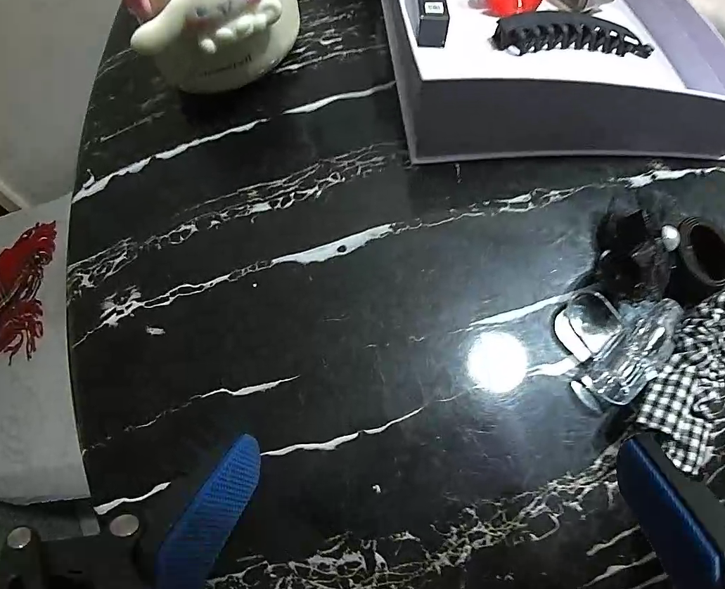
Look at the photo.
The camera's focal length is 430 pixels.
What's the camera's distance to point (232, 568), in centimeters? Roughly is fine. Number only. 16
What's the depth of point (604, 506) in this frame, in centimeters? Roughly is fine. Number only. 15
How far is point (444, 464) from where the picture was taken, in centimeters? Roughly is fine. Number only. 17
Checking: how far is point (257, 104) from my camera right now, in centimeters? Roughly is fine. Number only. 24
How far is point (477, 413) from me, looking through this camera, in centimeters? Roughly is fine. Number only. 17
Distance of point (187, 45) from camera < 30 centimeters? Yes or no? yes
Distance of point (404, 396) from the lens, in centimeters? Roughly is fine. Number only. 18
